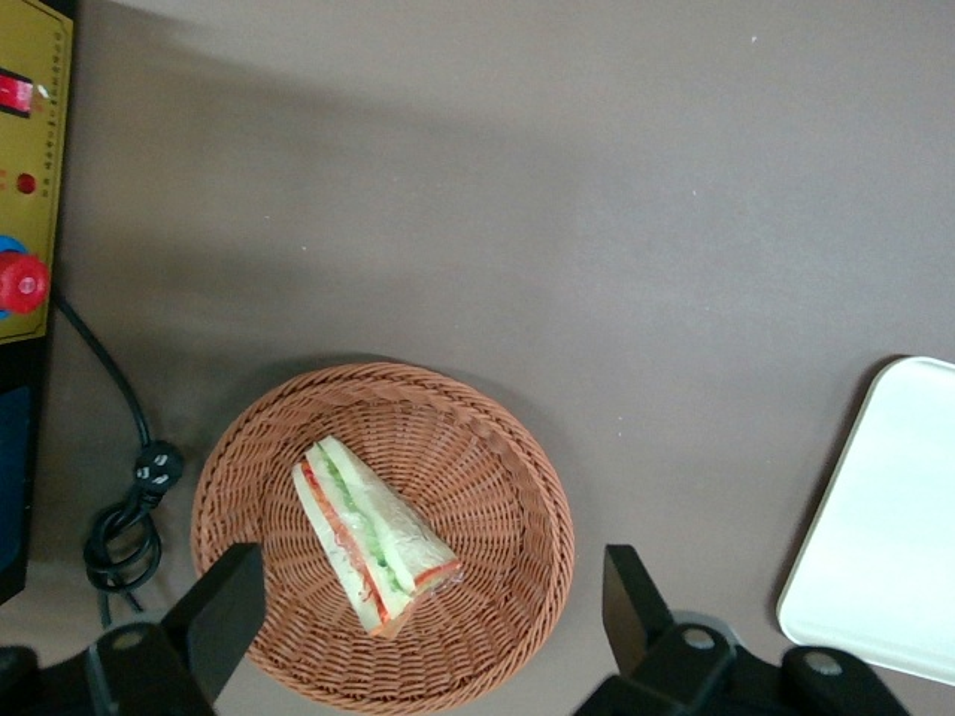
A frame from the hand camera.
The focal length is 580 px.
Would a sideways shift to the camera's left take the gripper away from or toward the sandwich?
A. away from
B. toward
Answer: B. toward
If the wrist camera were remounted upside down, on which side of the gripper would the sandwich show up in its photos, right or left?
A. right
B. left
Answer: A. right
